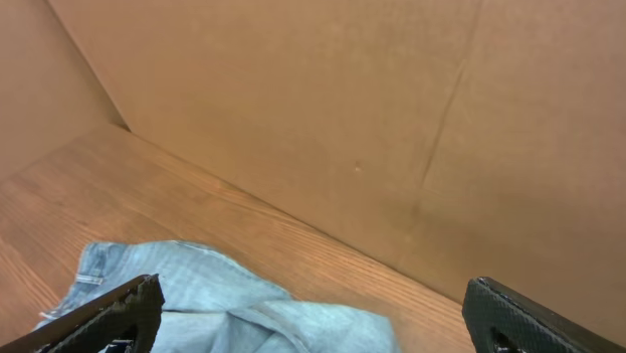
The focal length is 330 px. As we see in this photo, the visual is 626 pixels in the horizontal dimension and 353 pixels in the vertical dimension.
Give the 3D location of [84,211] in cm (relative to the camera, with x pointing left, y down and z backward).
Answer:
(52.6, 8.1, -74.5)

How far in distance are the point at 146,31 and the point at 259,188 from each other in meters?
0.368

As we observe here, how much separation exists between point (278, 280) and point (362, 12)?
465 mm

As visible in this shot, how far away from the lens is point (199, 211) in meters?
0.729

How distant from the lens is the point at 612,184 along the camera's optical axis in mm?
314

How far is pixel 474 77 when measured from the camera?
323mm

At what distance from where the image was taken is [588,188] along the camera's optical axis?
1.080 ft

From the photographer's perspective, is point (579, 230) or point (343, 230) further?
point (343, 230)

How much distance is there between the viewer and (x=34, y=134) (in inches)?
33.22

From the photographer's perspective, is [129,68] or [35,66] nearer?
[129,68]

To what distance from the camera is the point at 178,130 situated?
2.508 feet

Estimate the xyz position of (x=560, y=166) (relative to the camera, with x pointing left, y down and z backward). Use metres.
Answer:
(-0.253, -0.010, -0.331)

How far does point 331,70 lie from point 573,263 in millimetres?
380

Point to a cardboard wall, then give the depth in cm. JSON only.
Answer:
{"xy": [347, 117], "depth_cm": 44.8}

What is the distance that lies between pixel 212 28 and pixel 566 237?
545 mm

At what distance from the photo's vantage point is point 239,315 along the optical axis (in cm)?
48.8

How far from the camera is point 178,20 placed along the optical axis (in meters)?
0.516

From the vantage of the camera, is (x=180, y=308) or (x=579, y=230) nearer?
(x=579, y=230)
